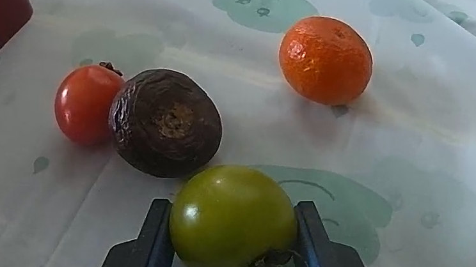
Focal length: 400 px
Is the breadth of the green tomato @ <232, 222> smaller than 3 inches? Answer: yes
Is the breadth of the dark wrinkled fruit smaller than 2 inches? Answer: yes
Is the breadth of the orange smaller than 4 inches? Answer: yes
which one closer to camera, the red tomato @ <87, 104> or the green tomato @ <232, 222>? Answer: the green tomato
